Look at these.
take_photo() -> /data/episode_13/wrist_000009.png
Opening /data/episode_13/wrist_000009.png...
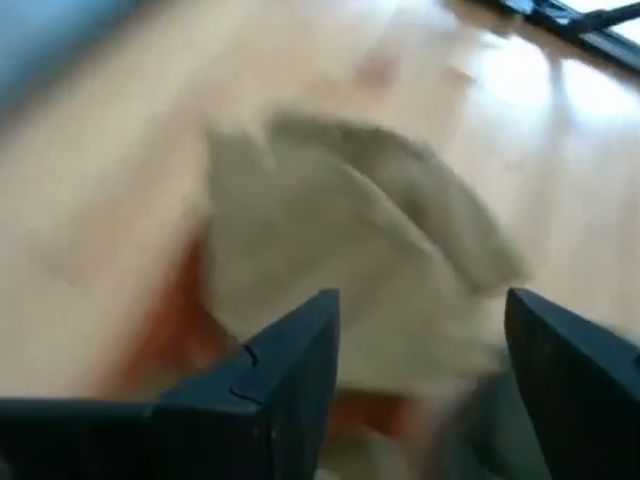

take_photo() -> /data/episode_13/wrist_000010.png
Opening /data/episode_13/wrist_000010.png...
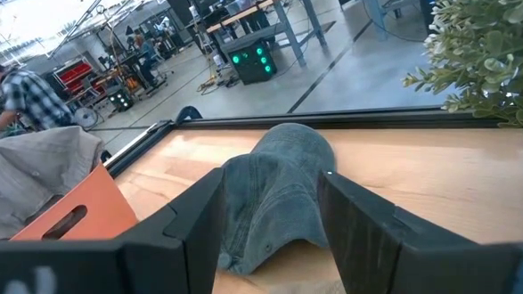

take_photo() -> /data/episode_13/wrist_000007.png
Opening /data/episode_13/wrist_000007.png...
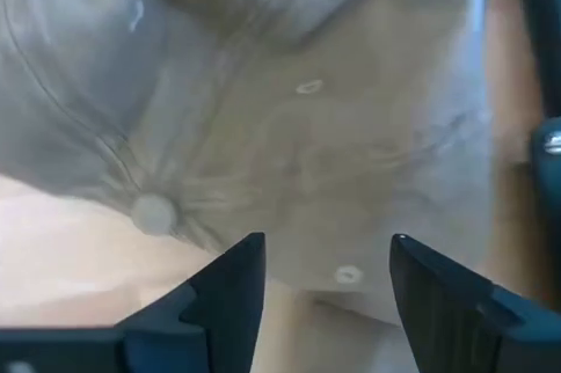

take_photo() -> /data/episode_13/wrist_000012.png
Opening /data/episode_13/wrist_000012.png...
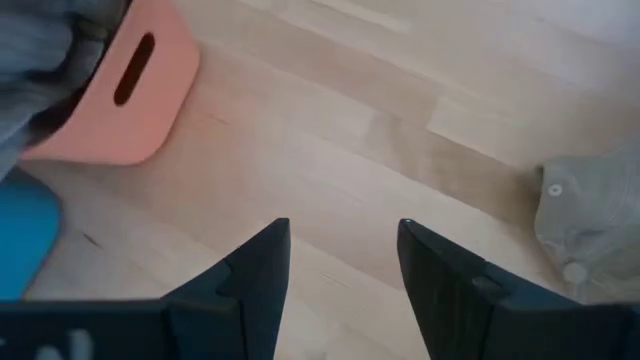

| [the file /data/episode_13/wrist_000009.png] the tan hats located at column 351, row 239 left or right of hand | Left. |
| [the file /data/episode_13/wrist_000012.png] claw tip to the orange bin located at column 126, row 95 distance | 229 millimetres. |
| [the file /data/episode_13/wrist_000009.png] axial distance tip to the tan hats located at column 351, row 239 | 161 millimetres. |
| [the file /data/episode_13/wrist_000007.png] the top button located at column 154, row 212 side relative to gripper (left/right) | Left. |
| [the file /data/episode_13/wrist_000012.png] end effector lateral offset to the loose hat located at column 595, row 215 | Right 184 millimetres. |
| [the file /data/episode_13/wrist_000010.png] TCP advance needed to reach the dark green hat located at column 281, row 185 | 151 millimetres. |
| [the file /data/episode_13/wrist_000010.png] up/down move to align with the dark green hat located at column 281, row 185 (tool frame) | Down 89 millimetres. |
